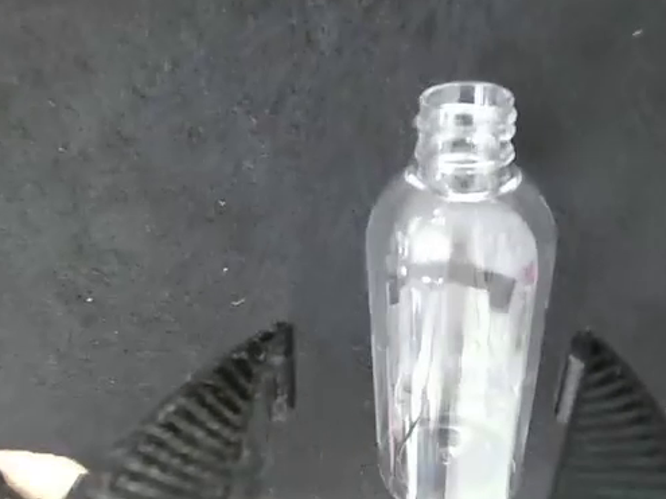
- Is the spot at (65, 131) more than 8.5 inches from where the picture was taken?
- no
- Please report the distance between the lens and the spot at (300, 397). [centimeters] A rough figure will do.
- approx. 21 centimeters
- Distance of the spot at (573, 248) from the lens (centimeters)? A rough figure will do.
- approx. 16 centimeters
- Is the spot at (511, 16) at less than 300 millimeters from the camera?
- yes
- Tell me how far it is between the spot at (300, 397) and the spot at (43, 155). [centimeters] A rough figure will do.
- approx. 11 centimeters
